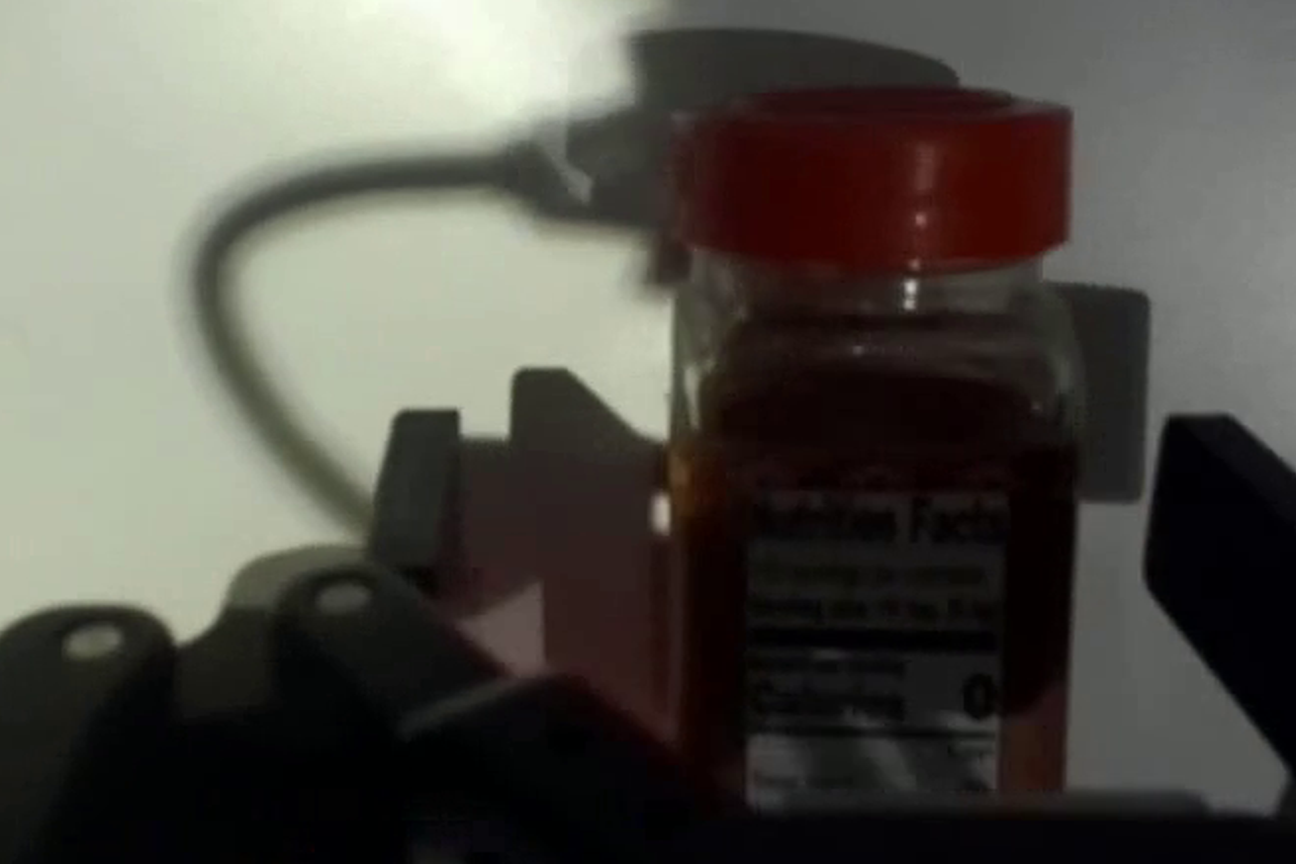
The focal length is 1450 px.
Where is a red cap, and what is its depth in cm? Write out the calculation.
Location: (865, 180)
Edge pixels: (675, 178), (1069, 178)
Apparent size = 1069 - 675 = 394 px
Real size ~ 4.2 cm
Depth = focal length * real size / apparent size = 1450 * 4.2 / 394 = 15.5 cm
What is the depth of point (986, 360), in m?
0.151
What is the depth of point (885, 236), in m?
0.148
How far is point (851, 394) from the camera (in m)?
0.151
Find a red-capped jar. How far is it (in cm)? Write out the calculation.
Location: (875, 428)
Edge pixels: (671, 449), (1075, 449)
Apparent size = 1075 - 671 = 404 px
Real size ~ 4.2 cm
Depth = focal length * real size / apparent size = 1450 * 4.2 / 404 = 15.1 cm
